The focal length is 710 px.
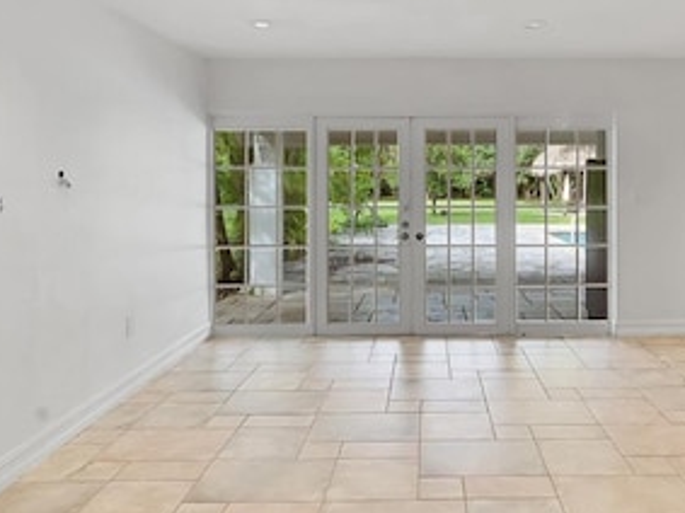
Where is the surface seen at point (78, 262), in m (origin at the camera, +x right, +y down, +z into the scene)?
(-1.37, 0.02, 4.13)

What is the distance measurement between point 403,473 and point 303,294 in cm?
316

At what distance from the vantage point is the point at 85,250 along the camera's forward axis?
4.20 metres

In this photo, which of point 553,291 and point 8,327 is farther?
point 553,291

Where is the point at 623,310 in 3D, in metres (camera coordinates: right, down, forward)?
(2.43, 0.47, 5.83)

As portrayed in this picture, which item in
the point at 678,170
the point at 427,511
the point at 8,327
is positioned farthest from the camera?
the point at 678,170

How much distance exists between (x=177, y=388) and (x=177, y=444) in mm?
1024

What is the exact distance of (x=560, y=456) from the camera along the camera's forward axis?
338 centimetres

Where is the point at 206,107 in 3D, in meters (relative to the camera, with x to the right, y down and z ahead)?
(-1.10, -1.27, 6.18)

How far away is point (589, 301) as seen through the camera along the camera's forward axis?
19.5 ft

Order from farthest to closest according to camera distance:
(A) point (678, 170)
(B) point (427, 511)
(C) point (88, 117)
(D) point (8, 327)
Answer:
(A) point (678, 170) → (C) point (88, 117) → (D) point (8, 327) → (B) point (427, 511)

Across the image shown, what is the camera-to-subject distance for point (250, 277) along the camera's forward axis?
250 inches

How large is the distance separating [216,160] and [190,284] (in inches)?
43.0

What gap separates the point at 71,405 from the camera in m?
4.10

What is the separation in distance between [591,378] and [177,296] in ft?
10.2

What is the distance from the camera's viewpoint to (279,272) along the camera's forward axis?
20.8ft

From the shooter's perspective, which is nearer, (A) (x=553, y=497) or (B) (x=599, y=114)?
(A) (x=553, y=497)

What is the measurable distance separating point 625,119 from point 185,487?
4445 millimetres

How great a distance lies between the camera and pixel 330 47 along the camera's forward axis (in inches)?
215

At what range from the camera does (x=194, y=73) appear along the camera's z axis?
5.90 m

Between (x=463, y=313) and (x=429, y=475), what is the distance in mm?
2974

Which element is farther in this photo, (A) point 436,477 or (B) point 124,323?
(B) point 124,323

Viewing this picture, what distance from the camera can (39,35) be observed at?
3709 mm
